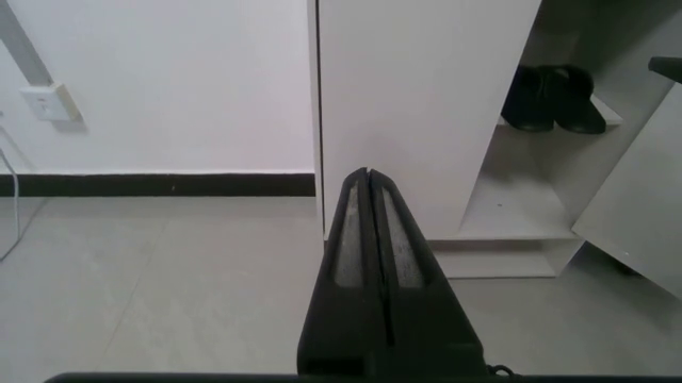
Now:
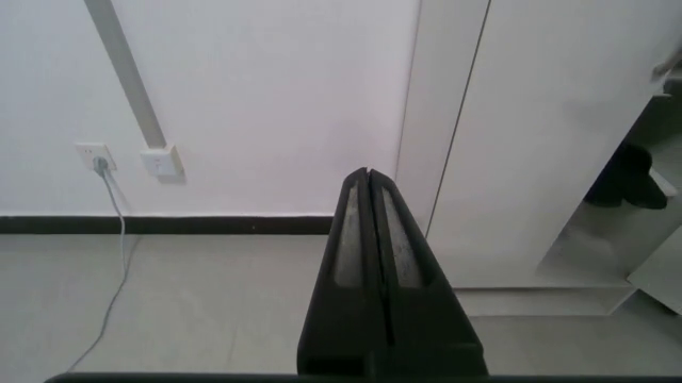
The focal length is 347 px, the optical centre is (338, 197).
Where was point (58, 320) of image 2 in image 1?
out of view
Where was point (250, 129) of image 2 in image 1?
[144, 62]
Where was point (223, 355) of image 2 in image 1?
[109, 321]
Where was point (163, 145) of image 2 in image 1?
[49, 82]
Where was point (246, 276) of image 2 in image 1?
[155, 237]
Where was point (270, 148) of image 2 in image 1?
[170, 86]
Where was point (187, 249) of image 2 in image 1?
[95, 211]
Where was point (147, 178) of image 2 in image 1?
[41, 126]
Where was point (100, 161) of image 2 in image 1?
out of view
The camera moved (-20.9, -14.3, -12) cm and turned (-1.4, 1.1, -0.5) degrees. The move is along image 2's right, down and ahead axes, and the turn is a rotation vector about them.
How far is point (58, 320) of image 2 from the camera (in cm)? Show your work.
Match in image 1: out of view, so can't triangulate
Depth by eye ≈ 84.9 cm
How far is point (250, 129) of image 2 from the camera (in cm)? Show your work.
Match in image 1: (144, 62)
Lens distortion: small
Without the rotation = (144, 62) rotated by (1.4, -1.1, 0.5) degrees = (134, 49)
Disparity in x = 134 - 250 = -116 px
Pixels from centre = 134 - 338 = -204 px
Depth = (focal length × move right - pixels from centre × move ahead) / disparity = (347 × (-20.9) - (-204) × (-12)) / (-116) = (-7252.3 - 2448) / (-116) = -9700.3 / (-116) = 83.6 cm
